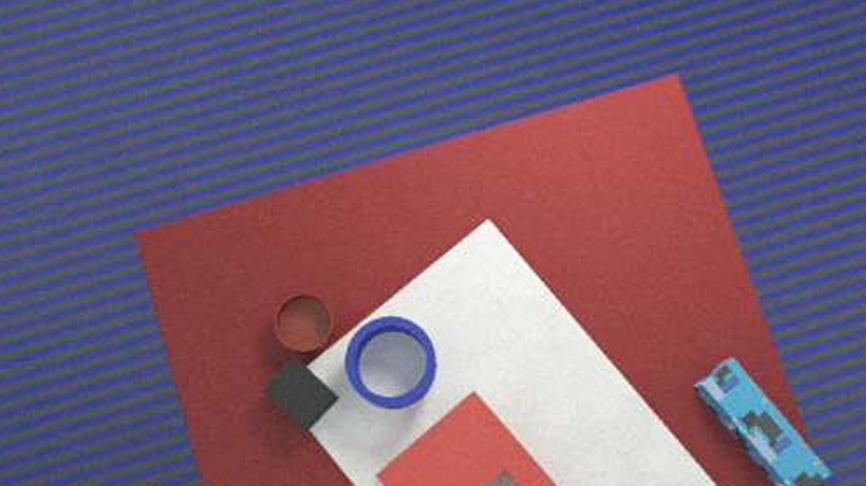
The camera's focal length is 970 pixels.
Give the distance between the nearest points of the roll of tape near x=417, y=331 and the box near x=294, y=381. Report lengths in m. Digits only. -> 0.020
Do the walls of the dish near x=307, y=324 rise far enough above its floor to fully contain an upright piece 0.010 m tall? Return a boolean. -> true
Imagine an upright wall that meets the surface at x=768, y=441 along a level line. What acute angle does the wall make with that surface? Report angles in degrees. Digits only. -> 90
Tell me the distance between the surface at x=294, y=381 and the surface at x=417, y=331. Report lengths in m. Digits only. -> 0.143
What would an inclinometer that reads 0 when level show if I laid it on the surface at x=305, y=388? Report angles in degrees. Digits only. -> 0
